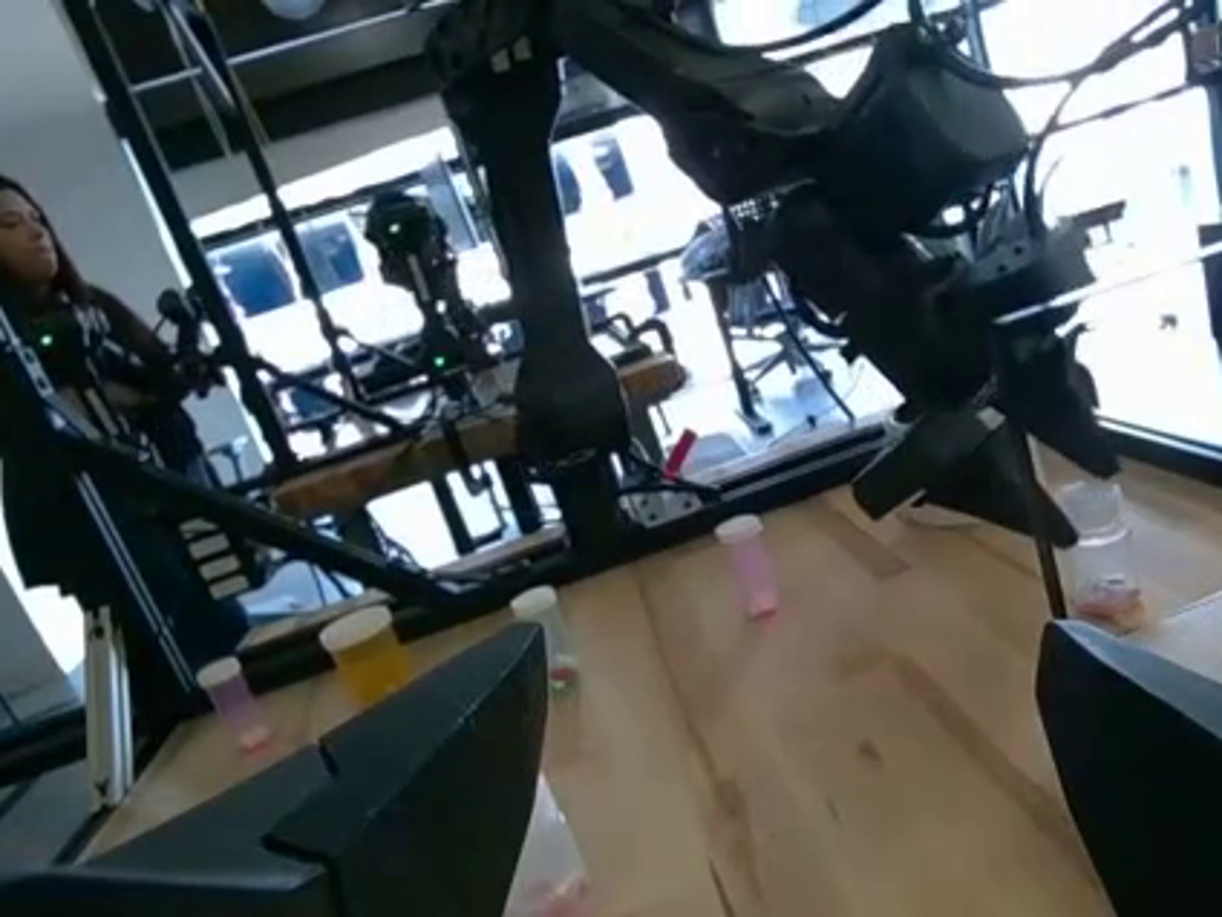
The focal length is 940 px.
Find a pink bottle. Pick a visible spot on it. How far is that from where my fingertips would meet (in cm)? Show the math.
Where the fingertips would meet: pixel (823, 682), depth ≈ 10.9 cm
Pink bottle: pixel (742, 532), depth ≈ 57.3 cm
Ahead = object depth - fingertip depth = 57.3 - 10.9 = 46.4 cm
Right of the fingertips ≈ -0.5 cm
Down from the fingertips ≈ -1.2 cm
Total distance = √(ahead² + right² + down²) = √(46.4² + (-0.5)² + (-1.2)²) = 46.4 cm
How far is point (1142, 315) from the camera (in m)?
3.588
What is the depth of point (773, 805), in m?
0.393
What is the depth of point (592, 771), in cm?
45.7
